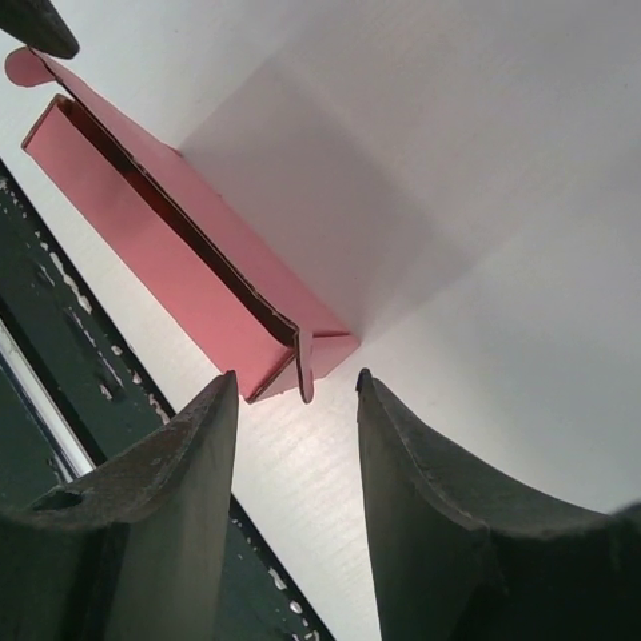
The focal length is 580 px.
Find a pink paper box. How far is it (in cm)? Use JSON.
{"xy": [233, 294], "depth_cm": 17.8}
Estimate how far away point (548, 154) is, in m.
0.229
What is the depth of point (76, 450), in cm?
29.0
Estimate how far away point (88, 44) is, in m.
0.293
